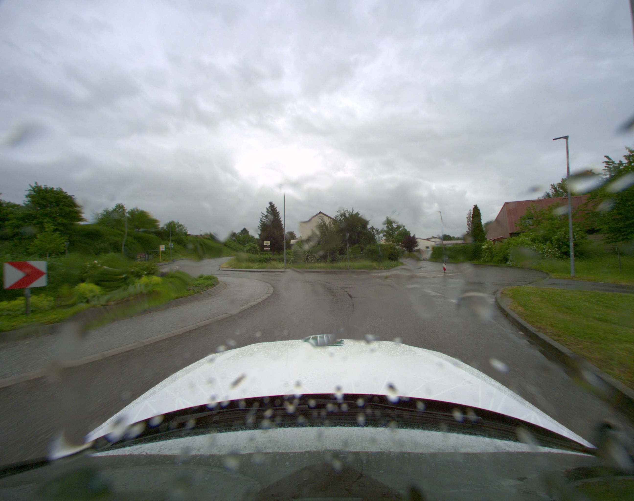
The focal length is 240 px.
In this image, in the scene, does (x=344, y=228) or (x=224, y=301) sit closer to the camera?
(x=224, y=301)

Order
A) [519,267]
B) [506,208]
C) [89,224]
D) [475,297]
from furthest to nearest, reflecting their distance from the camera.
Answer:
[89,224], [506,208], [519,267], [475,297]

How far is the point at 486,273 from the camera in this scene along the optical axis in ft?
55.6

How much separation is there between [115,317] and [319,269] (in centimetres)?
1661

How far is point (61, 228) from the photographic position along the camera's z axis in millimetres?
30137

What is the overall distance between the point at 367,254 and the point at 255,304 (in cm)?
2325

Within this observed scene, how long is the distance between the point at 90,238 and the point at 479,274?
50336mm

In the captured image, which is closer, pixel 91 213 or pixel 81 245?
pixel 81 245

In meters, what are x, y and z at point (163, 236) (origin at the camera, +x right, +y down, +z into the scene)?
(-46.38, -3.51, 69.73)

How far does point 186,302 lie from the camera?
260 inches

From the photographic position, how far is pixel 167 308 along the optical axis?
595cm

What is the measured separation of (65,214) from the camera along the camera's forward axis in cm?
3143

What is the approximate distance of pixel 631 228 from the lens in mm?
13944

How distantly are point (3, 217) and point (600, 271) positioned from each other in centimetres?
6625

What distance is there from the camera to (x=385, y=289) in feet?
30.6

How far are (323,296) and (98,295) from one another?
18.5 feet

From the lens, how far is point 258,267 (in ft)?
81.6

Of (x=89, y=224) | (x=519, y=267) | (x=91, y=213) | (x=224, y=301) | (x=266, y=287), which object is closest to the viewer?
(x=224, y=301)

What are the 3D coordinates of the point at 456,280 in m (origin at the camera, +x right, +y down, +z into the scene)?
(7.28, 1.67, 12.77)

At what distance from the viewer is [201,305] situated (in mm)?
6294

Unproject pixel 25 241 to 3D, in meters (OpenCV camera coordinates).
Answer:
(-41.23, -1.04, 33.04)

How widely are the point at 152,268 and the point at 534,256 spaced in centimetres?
2941
